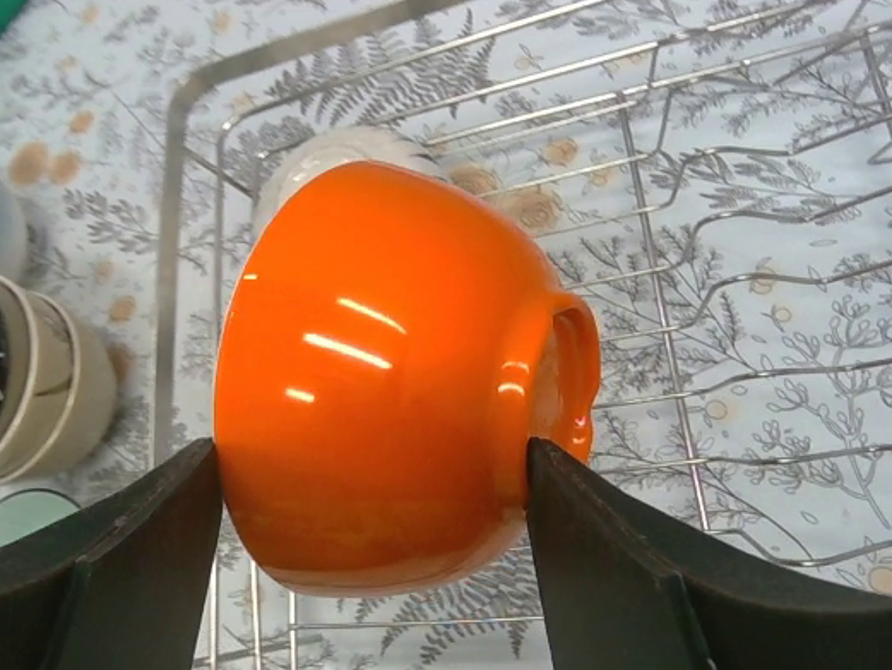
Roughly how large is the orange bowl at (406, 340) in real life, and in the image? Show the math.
Actual size ≈ 9.7 cm
Edges: (406, 172), (406, 590)
Size in pixels = 590 − 172 = 418 px
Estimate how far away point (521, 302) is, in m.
0.147
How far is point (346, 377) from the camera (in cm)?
13.4
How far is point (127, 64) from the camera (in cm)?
51.3
